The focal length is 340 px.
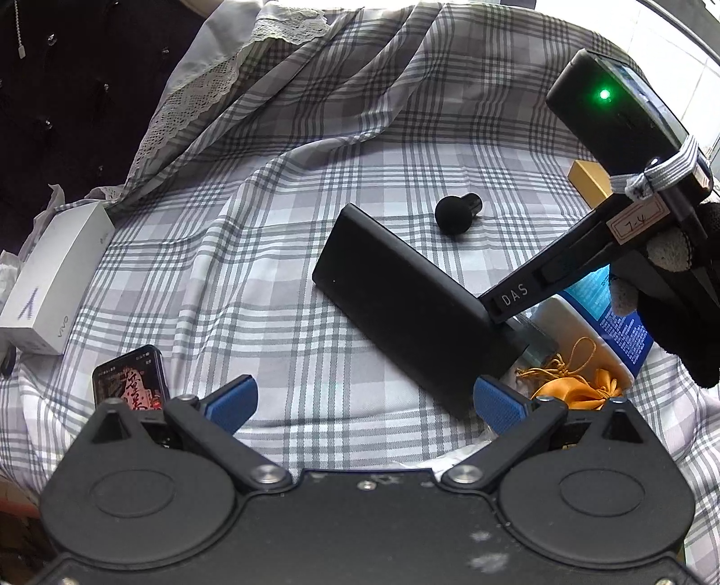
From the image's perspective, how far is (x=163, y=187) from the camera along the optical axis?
1.276 feet

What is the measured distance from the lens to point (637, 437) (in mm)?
61

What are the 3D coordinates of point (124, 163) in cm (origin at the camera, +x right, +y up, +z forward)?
(-34.9, 19.0, 35.8)

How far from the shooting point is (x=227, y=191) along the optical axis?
37.1 centimetres

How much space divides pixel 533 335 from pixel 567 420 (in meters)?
0.175

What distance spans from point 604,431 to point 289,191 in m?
0.371

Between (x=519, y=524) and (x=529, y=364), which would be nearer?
(x=519, y=524)

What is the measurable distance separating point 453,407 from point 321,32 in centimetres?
45.0

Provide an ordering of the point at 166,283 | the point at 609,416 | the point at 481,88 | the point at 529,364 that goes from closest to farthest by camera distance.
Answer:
the point at 609,416, the point at 529,364, the point at 166,283, the point at 481,88

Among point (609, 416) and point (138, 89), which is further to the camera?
point (138, 89)

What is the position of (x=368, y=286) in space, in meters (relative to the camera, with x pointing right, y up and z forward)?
(-0.001, 0.008, 0.253)

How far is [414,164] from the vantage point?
399 mm

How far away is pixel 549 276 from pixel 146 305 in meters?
0.332

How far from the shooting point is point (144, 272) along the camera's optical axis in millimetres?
301

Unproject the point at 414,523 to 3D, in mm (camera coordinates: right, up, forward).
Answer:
(7, -37, 45)

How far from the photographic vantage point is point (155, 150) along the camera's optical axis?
0.326 metres

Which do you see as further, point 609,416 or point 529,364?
point 529,364

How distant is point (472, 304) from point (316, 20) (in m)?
0.416

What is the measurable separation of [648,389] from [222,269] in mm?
435

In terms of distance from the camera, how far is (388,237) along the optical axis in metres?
0.241

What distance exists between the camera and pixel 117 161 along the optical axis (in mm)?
354

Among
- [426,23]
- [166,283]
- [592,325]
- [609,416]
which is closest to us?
[609,416]

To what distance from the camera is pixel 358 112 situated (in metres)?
0.407
